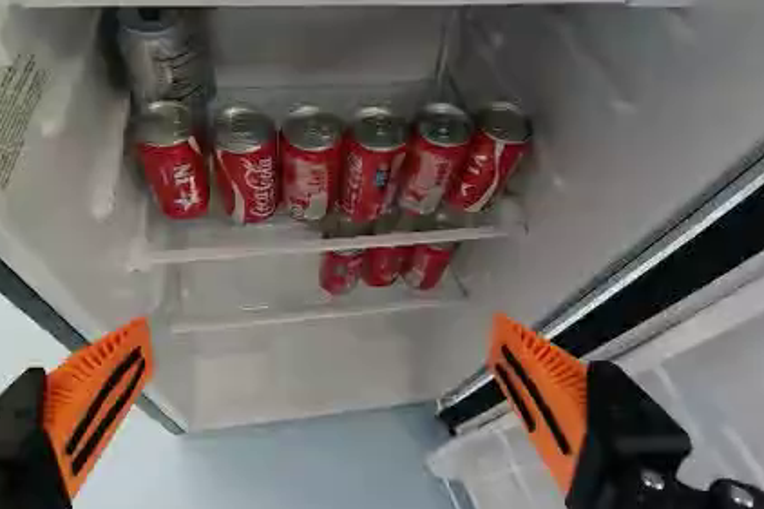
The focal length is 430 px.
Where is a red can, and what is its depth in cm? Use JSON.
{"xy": [169, 151], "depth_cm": 34.8}
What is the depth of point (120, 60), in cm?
38.6
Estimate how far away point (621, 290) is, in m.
0.35
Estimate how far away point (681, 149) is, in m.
0.28
